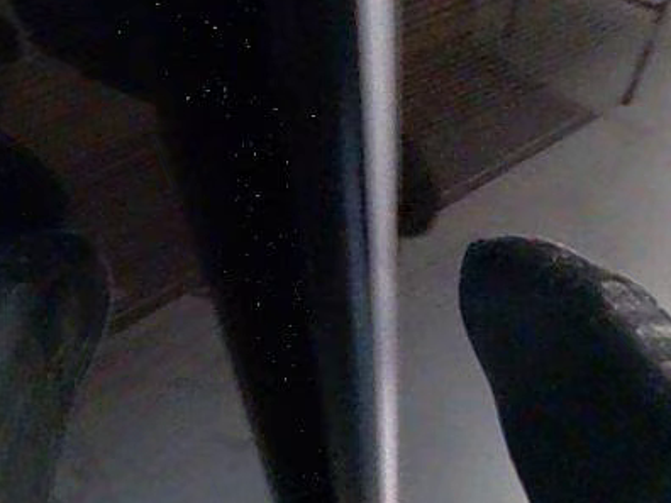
Input: If I'm looking through this camera, how far away is point [55, 354]?
Output: Approximately 7.3 centimetres
Input: What's the length of the vector from point [55, 459] to point [43, 302]?
Output: Approximately 1.7 centimetres
Input: Is point [43, 302] more than 18 centimetres from where the picture was taken? (Y/N)
Output: N
Input: Where along the depth axis is point [536, 434], counting from the camera?
Output: Approximately 8.0 centimetres
